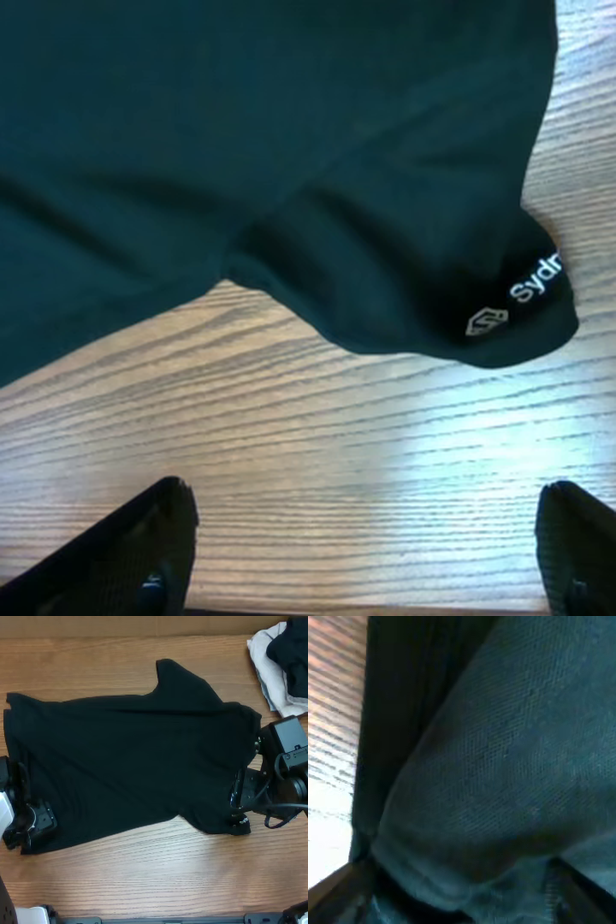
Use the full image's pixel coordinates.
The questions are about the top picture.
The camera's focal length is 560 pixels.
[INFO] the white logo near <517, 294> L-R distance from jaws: Right: 6.4 cm
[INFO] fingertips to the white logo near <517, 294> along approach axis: 14.5 cm
